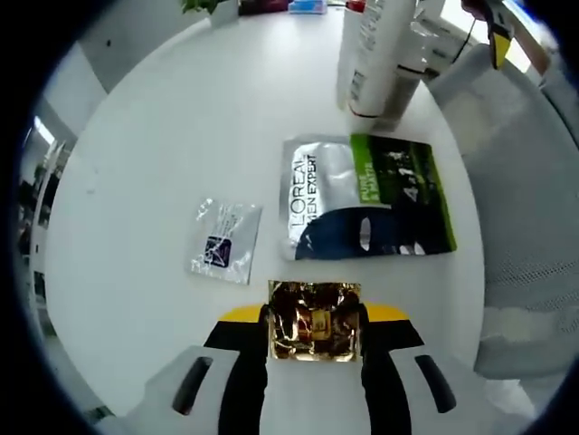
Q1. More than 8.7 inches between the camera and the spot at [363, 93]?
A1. No.

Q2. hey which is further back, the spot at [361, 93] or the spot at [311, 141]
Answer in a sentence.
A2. The spot at [311, 141] is the more distant one.

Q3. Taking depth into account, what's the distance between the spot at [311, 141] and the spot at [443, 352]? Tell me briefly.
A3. Just about 9.3 inches.

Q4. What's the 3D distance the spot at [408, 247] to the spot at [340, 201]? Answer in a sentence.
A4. I get 2.7 inches.

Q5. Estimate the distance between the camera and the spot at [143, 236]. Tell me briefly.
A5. Around 5.7 inches.

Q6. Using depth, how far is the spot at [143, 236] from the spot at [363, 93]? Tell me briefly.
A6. approx 9.6 inches

